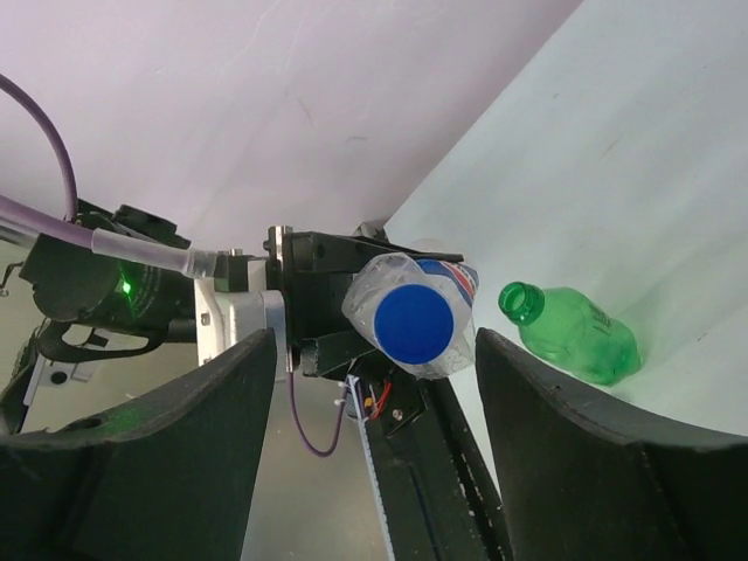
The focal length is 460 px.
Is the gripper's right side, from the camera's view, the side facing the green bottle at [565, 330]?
Yes

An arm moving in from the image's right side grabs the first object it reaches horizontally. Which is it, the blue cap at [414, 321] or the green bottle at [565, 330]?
The green bottle

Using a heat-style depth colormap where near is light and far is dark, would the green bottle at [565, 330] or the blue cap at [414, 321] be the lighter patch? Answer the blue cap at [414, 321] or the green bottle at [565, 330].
The blue cap

